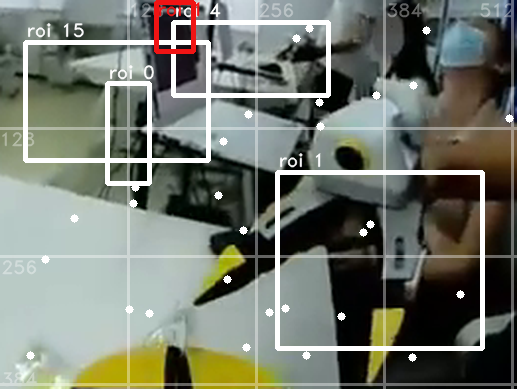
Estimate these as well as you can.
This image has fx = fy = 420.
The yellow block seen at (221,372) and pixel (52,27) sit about 17.1 feet from each other.
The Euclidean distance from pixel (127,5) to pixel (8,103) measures 6.0 feet.
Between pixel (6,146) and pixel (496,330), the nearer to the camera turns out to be pixel (496,330).
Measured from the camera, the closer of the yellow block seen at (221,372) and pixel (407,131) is the yellow block seen at (221,372).
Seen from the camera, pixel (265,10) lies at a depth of 14.4 feet.
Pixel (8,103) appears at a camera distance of 12.0 feet.
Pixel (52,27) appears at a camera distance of 13.9 feet.
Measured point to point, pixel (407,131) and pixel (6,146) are 10.4 feet apart.
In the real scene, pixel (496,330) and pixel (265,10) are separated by 14.2 feet, point to point.
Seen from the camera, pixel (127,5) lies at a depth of 14.3 feet.
